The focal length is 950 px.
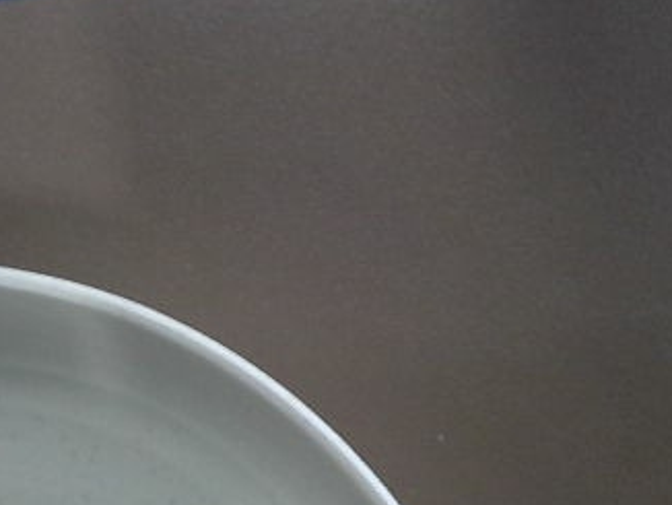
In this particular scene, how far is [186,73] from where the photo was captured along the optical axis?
7.26 inches

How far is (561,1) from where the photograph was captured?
180mm

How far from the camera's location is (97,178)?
0.609ft

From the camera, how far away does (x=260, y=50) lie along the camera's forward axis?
0.184 meters

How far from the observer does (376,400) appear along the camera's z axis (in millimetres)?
182

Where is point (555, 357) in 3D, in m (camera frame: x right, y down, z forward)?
(0.041, 0.020, 0.180)

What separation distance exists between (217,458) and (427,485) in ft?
0.133

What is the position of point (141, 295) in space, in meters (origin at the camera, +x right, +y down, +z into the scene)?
(-0.038, 0.008, 0.185)

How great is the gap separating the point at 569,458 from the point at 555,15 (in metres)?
0.084

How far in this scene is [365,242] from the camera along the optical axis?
182 millimetres

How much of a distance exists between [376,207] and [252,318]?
0.032 m

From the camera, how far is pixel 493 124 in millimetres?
181

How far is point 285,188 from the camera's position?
0.183m

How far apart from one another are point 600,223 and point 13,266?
11.4 centimetres

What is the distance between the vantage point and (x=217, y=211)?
18.4 cm

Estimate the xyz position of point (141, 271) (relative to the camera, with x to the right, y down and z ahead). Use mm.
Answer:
(-38, 4, 185)

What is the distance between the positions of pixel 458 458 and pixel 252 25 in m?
0.092

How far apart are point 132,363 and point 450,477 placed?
0.208ft
